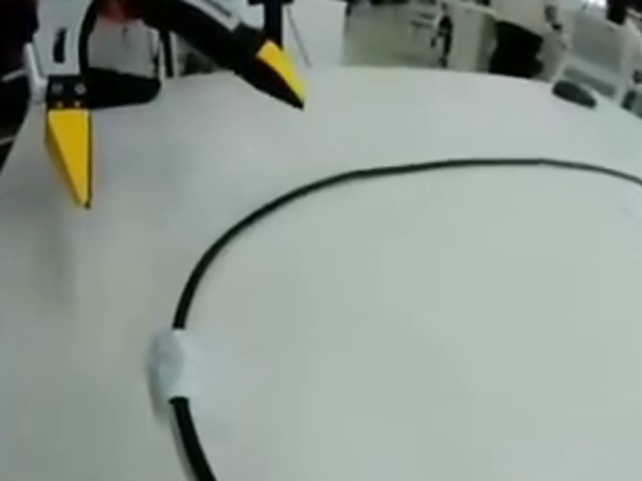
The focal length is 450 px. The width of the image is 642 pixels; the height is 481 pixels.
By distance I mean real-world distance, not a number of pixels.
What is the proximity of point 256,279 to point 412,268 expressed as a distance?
93 mm

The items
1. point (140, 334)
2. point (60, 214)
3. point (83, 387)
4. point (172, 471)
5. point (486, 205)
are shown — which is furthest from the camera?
point (486, 205)

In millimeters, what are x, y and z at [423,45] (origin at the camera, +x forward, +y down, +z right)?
(4415, -2099, 1151)

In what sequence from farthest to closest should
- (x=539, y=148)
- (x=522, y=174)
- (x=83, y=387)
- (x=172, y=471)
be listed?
1. (x=539, y=148)
2. (x=522, y=174)
3. (x=83, y=387)
4. (x=172, y=471)

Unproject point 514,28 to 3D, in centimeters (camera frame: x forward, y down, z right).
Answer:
(293.0, -163.3, 152.2)

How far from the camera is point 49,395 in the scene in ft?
0.533

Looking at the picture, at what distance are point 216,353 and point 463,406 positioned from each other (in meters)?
0.116

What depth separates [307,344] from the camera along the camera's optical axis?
20.7 cm

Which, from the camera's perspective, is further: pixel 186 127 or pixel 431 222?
pixel 186 127

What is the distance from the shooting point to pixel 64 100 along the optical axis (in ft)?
0.620

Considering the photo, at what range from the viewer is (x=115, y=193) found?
309 millimetres

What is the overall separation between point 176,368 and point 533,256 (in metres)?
0.245

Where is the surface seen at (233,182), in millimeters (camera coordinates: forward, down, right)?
(334, -45, -66)

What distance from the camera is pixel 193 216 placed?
0.950ft

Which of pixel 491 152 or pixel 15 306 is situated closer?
pixel 15 306

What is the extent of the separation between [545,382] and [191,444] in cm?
17.2

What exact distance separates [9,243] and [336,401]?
238mm

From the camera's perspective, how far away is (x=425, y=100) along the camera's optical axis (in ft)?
1.903

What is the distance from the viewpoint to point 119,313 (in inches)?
8.25

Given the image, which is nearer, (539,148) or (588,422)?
(588,422)

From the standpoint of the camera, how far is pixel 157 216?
0.944 ft

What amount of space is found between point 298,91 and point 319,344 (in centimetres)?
16.7

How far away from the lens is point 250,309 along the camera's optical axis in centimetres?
22.3
